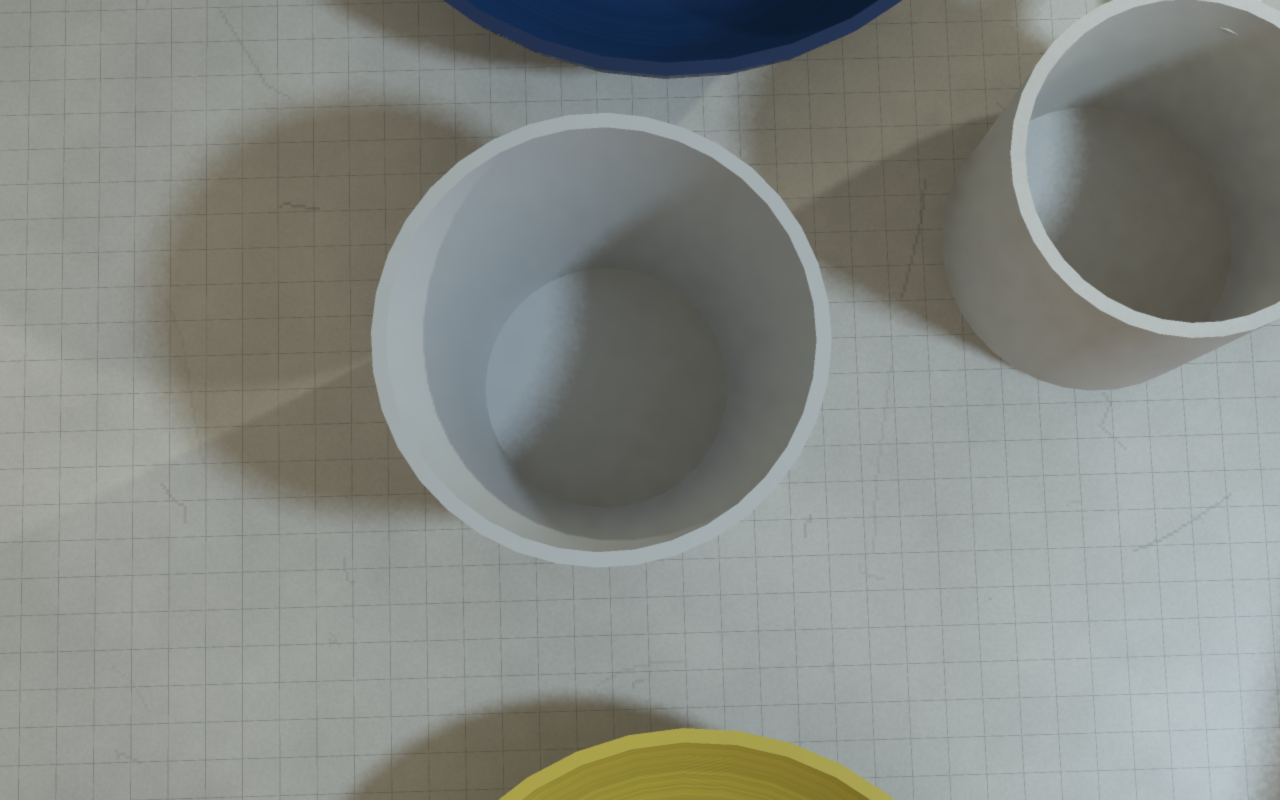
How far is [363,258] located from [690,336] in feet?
0.27

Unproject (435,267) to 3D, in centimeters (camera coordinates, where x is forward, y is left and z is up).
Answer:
(36.9, 4.3, 2.8)

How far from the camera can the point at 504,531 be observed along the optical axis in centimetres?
34.4

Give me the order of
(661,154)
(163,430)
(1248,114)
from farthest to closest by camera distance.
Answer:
(163,430) > (1248,114) > (661,154)

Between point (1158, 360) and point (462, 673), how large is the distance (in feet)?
0.57

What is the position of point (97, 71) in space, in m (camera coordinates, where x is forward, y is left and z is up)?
(0.435, 0.134, 0.081)

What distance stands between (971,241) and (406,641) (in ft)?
0.53

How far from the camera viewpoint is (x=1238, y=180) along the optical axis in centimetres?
41.6

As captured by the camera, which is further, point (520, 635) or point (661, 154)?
point (520, 635)

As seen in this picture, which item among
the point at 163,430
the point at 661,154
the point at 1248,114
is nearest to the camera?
the point at 661,154

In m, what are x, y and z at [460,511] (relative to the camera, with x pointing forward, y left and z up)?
(0.344, 0.035, -0.022)

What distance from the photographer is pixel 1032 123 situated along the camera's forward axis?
0.43 m

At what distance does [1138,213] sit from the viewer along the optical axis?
1.404 feet

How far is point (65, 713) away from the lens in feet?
1.36

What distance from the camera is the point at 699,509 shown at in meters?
0.37

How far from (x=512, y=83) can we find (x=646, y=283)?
0.200 feet

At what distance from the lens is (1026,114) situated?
0.35m

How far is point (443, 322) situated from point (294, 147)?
79 mm

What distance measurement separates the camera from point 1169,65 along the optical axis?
396 millimetres

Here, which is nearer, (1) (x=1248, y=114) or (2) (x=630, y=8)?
(1) (x=1248, y=114)

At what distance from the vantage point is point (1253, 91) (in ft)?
1.26

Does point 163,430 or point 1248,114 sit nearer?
point 1248,114

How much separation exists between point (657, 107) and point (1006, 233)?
10.6 cm
